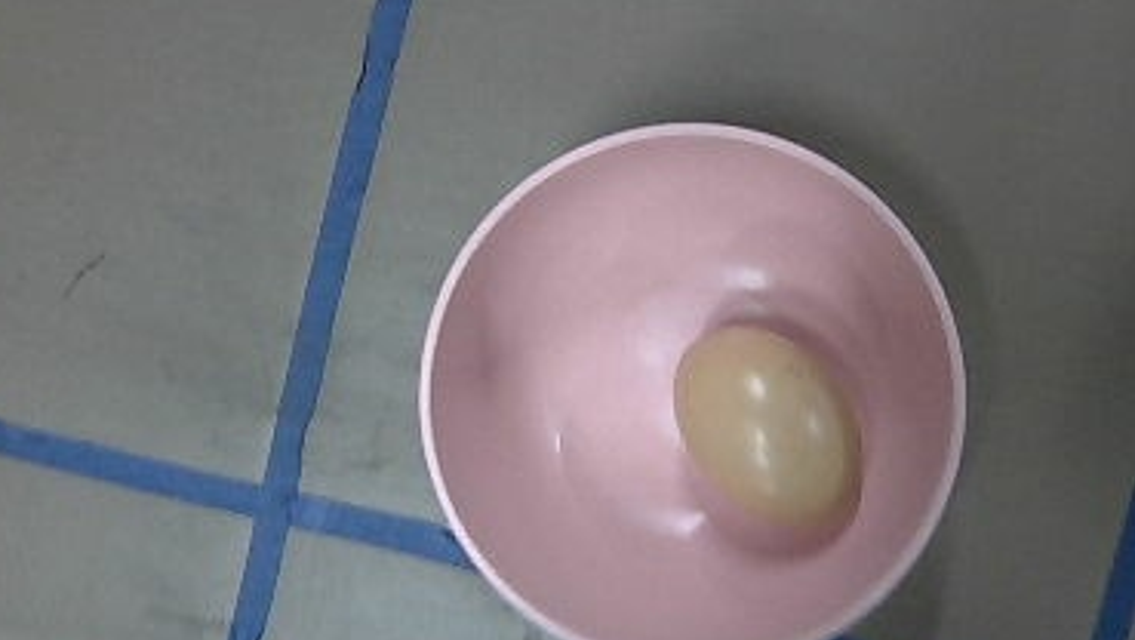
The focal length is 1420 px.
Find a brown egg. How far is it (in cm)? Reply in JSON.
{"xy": [767, 420], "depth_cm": 36.8}
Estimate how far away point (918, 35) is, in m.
0.397
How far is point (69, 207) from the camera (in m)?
0.409
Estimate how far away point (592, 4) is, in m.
0.400
